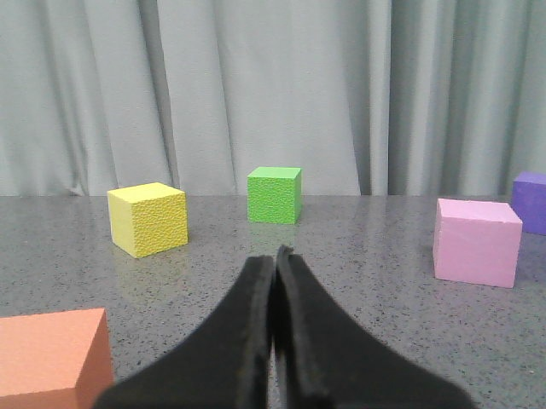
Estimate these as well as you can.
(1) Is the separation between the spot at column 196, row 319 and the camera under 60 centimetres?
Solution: Yes
